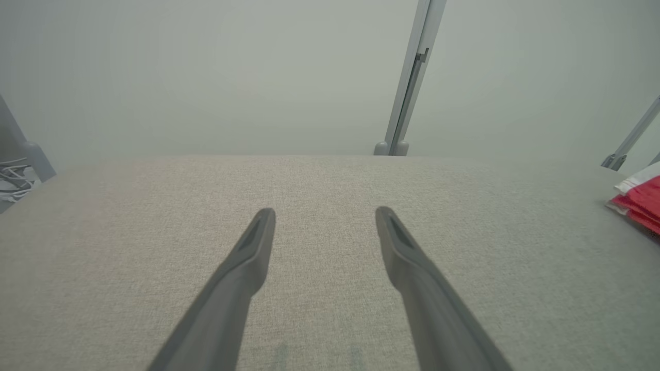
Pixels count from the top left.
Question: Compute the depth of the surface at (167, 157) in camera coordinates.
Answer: 385 mm

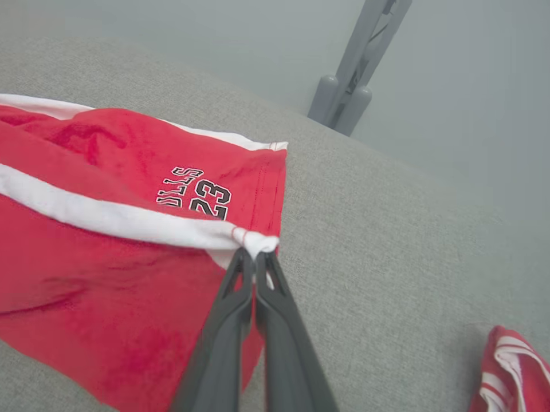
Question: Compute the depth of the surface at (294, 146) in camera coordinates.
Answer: 310 mm

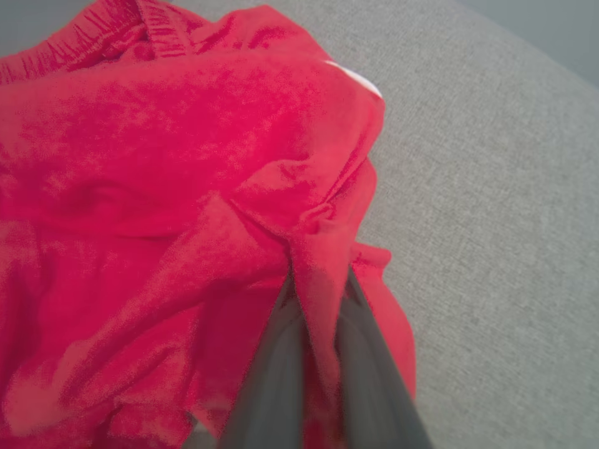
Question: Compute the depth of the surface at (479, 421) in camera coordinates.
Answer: 105 mm

